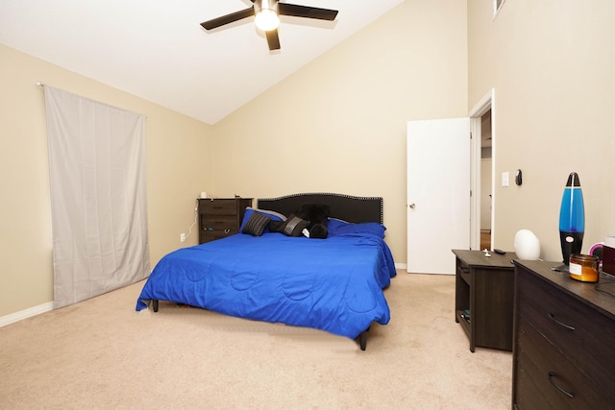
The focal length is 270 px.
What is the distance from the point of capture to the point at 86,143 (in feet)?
9.32

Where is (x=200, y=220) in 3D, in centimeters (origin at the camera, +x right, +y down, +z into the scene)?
(-170, 24, 433)

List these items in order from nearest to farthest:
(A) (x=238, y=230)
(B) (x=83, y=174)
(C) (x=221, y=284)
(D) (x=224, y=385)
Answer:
(D) (x=224, y=385) → (C) (x=221, y=284) → (B) (x=83, y=174) → (A) (x=238, y=230)

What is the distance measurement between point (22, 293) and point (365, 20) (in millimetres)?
4884

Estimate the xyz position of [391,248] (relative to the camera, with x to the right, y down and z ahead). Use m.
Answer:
(1.20, 0.62, 3.88)

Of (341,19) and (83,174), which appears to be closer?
(83,174)

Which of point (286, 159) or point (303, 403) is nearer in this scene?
point (303, 403)

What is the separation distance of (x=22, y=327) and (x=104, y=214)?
1200 mm

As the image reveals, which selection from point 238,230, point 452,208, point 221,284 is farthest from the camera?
point 238,230

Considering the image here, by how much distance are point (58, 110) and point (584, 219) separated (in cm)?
406

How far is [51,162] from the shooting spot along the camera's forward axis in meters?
2.56

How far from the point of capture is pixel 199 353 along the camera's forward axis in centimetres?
183

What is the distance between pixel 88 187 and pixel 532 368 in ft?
12.3

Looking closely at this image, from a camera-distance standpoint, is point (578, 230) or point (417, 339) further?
point (417, 339)

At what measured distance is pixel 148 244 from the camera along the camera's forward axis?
3.58m

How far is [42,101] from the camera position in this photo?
254cm

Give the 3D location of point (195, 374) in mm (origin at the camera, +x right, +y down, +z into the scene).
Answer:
(-662, 1005, 1609)

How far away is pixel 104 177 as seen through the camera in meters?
3.01

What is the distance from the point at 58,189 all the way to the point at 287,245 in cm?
227

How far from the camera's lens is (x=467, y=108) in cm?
354

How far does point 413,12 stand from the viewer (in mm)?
3652

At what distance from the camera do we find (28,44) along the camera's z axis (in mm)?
2354

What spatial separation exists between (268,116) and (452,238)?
126 inches
